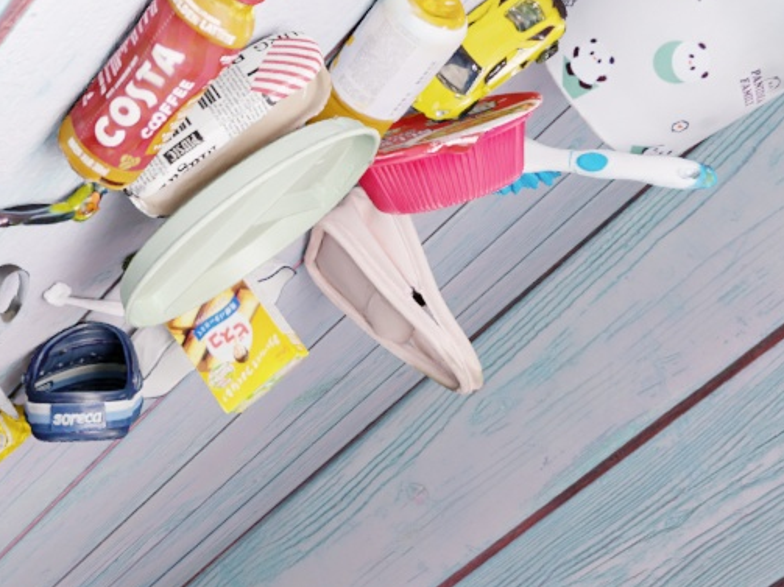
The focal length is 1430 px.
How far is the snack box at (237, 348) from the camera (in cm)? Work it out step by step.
Edge pixels: (173, 339), (295, 269)
Actual span parallel to the image plane: about 12.5 cm
Span in the image = sqrt((295 - 173)^2 + (339 - 269)^2) = 141 px
Depth = focal length * actual span / span in the image = 1430 * 12.5 / 141 = 126.8 cm
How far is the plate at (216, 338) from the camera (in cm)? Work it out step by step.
Edge pixels: (146, 396), (295, 269)
Actual span parallel to the image plane: about 19.3 cm
Span in the image = sqrt((295 - 146)^2 + (396 - 269)^2) = 196 px
Depth = focal length * actual span / span in the image = 1430 * 19.3 / 196 = 140.8 cm
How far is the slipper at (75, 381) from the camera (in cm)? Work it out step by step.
Edge pixels: (85, 321), (84, 442)
Actual span parallel to the image plane: about 10.4 cm
Span in the image = sqrt((85 - 84)^2 + (442 - 321)^2) = 121 px
Depth = focal length * actual span / span in the image = 1430 * 10.4 / 121 = 122.9 cm
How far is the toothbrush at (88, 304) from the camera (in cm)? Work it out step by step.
Edge pixels: (43, 293), (124, 308)
Actual span parallel to the image plane: about 6.9 cm
Span in the image = sqrt((124 - 43)^2 + (308 - 293)^2) = 82 px
Depth = focal length * actual span / span in the image = 1430 * 6.9 / 82 = 120.3 cm
